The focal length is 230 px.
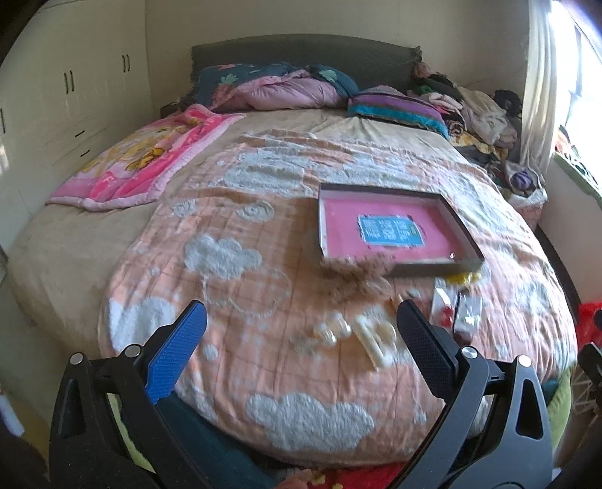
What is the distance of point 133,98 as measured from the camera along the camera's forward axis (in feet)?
5.634

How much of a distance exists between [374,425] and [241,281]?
0.276 m

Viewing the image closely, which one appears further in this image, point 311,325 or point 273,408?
point 311,325

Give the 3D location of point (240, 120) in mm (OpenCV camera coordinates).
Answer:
(-313, -628, 1082)

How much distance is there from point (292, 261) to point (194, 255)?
6.77 inches

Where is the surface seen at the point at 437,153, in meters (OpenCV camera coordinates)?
(0.592, -0.372, 0.824)

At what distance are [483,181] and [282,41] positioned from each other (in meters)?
1.997

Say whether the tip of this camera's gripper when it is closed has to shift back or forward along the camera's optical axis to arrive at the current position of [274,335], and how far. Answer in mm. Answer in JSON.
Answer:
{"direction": "forward", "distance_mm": 149}

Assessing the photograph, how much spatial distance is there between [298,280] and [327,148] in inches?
21.00

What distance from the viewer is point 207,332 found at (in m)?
0.278

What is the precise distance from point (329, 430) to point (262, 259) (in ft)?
0.896

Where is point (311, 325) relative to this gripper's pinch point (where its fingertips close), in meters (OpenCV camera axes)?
(0.015, 0.079, 0.160)

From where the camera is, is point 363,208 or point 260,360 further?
point 363,208

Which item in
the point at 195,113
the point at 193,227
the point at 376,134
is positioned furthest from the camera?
the point at 195,113

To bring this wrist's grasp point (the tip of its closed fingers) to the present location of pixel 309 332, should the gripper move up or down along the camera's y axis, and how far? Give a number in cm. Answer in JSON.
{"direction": "down", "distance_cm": 8.6}

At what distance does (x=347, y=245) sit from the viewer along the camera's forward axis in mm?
397

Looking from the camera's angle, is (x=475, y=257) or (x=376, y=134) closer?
(x=475, y=257)

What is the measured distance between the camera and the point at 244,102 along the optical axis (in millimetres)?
1175

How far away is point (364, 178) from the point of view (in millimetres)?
585

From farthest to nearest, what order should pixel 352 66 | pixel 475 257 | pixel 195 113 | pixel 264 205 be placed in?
pixel 352 66
pixel 195 113
pixel 264 205
pixel 475 257

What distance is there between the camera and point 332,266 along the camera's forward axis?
0.996ft

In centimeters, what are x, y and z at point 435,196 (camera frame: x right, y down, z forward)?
(33.0, -10.5, 48.8)

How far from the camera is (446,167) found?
0.709 m

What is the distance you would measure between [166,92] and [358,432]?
10.147ft

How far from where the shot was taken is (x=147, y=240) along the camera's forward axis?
0.398 m

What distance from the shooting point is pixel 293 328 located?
0.288m

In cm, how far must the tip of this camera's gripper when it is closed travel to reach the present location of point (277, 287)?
20.5
